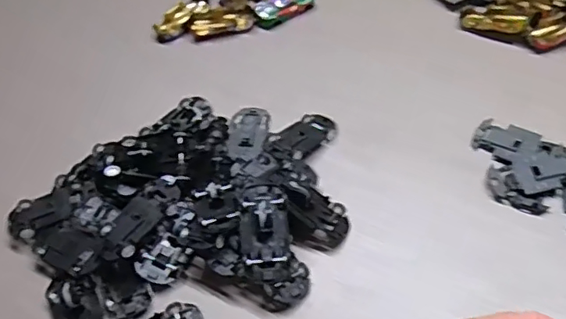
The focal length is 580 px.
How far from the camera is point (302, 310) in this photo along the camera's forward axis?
0.358m

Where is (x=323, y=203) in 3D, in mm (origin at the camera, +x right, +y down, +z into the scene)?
(29, 31, 396)

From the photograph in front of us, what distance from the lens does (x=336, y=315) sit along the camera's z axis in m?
0.355

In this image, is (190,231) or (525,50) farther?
(525,50)

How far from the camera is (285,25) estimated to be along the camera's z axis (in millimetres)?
574

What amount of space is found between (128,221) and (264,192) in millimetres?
96

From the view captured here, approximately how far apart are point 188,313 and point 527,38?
1.188 ft

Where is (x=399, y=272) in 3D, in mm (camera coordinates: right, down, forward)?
(77, 74, 372)

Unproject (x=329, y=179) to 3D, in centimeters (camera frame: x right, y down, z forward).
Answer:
(3.4, 1.5, 41.9)

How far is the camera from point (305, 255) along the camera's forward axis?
0.383m

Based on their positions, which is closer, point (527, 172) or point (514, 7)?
point (527, 172)

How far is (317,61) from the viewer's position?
0.550m

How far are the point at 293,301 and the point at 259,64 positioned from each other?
0.882 ft

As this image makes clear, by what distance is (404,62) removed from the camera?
527 millimetres

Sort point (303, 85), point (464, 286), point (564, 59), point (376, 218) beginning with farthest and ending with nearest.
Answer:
point (303, 85)
point (564, 59)
point (376, 218)
point (464, 286)

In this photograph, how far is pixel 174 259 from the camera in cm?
39.7

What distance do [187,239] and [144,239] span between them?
3.1cm

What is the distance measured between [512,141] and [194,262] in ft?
0.800

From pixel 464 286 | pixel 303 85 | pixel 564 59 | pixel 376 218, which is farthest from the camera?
pixel 303 85

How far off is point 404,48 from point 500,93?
0.344ft

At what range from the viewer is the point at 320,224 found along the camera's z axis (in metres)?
0.386

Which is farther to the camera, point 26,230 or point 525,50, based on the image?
point 525,50

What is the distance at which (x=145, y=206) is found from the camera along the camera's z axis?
0.400 metres
